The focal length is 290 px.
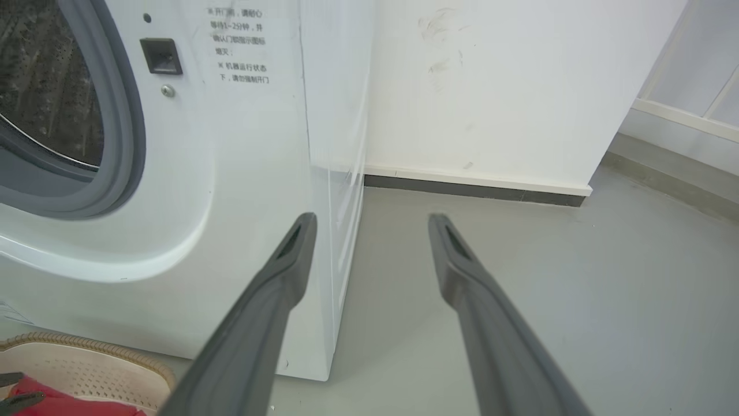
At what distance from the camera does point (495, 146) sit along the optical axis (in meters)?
0.81

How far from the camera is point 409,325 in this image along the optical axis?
1.845 ft

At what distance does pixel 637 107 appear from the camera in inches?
44.67

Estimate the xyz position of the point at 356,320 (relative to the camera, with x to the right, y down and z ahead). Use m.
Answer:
(-0.024, 0.233, 0.568)

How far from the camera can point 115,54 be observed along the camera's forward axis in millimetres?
189

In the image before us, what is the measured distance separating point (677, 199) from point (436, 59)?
3.349ft

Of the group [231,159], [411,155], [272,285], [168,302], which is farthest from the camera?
[411,155]

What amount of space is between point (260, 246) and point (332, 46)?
184 mm

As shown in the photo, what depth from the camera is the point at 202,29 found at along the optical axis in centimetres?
15.5

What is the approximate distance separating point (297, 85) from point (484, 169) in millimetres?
794

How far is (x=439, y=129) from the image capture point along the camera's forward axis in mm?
810

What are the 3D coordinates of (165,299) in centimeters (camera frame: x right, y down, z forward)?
(-24.5, 11.4, 33.7)

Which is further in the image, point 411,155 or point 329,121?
point 411,155

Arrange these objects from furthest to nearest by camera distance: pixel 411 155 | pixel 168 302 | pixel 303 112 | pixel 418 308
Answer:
pixel 411 155 → pixel 418 308 → pixel 168 302 → pixel 303 112

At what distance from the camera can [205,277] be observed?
301mm

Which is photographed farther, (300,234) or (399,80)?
(399,80)

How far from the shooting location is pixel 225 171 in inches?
8.40

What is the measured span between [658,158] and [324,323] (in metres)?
1.45

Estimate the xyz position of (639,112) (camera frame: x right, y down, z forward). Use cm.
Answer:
(113.7, -38.5, 114.6)

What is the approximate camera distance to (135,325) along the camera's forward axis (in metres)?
0.39

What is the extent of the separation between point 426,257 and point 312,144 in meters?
0.56

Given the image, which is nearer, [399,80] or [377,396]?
[377,396]

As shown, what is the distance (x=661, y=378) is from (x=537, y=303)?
0.24m
